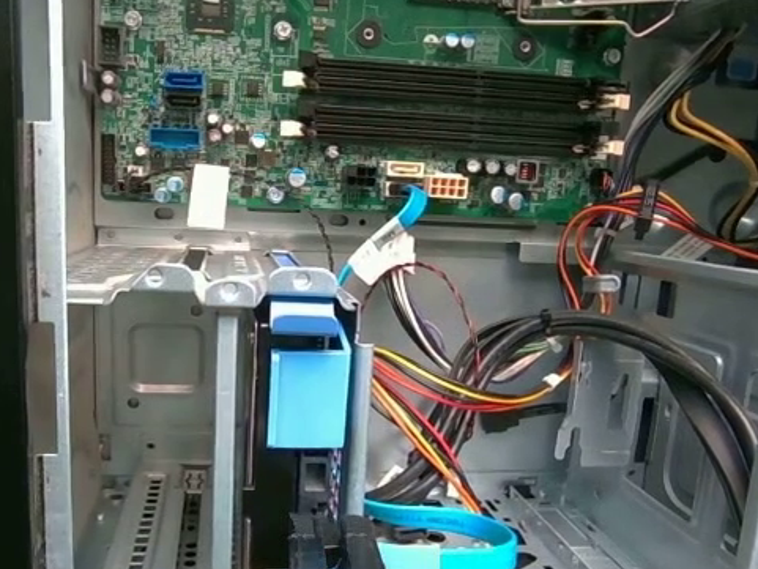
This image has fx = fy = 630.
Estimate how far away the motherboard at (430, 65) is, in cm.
29.4
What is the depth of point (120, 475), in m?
0.319
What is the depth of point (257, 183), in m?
0.289
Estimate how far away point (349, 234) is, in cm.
30.8
